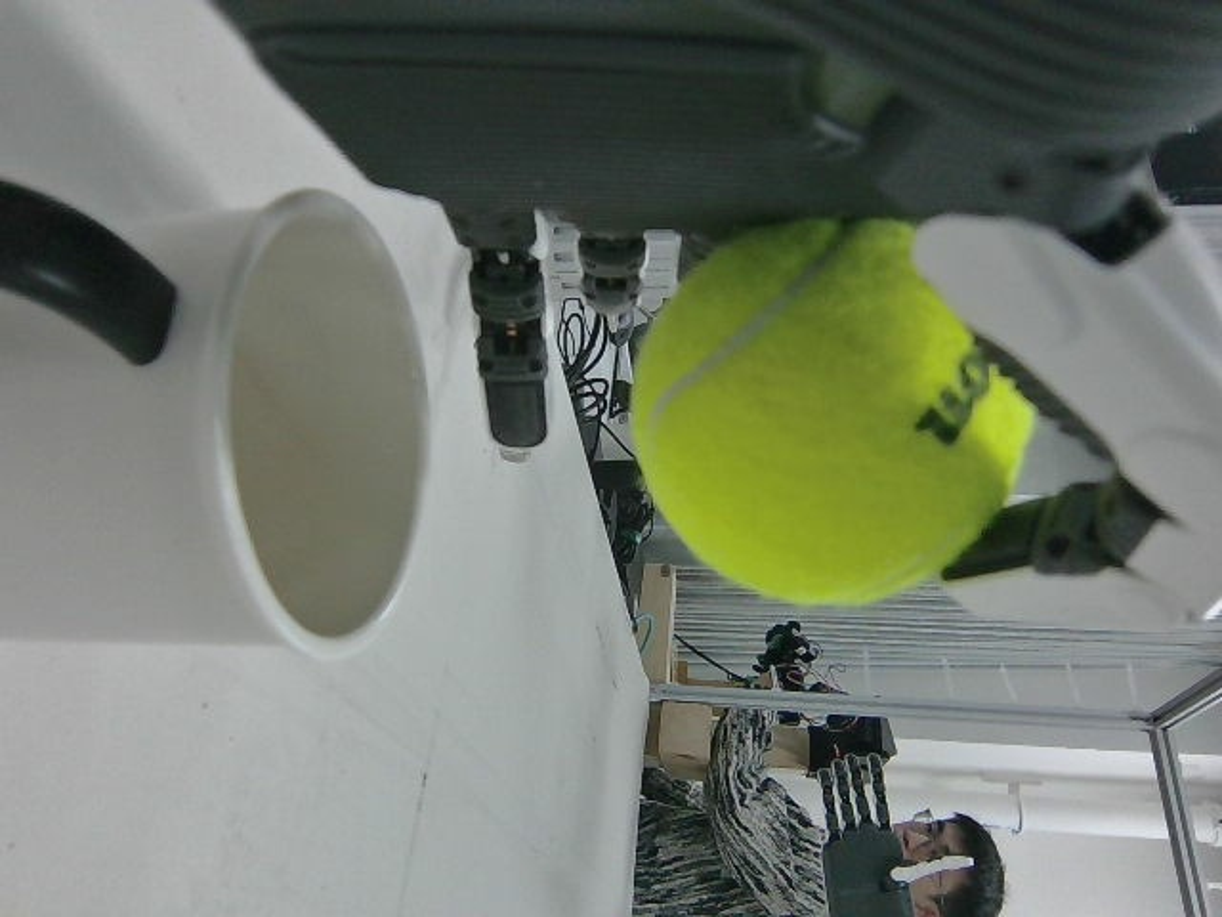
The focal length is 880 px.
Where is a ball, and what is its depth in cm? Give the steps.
Location: (821, 411)
Opposite edges: (710, 256), (927, 579)
Size in the image = √((927 - 710)² + (579 - 256)²) = 389 px
True size ≈ 6.4 cm
Depth = focal length × true size / size in the image = 880 × 6.4 / 389 = 14.5 cm
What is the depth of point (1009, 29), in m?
0.07
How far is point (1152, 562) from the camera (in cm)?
12.3
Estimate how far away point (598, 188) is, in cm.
9.5
